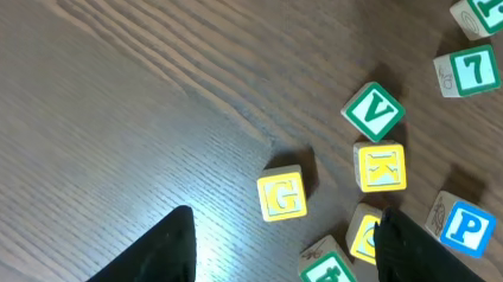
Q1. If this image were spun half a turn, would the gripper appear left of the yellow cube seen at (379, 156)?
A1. no

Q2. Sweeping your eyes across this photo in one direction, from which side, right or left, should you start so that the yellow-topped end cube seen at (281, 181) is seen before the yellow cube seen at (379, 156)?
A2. left

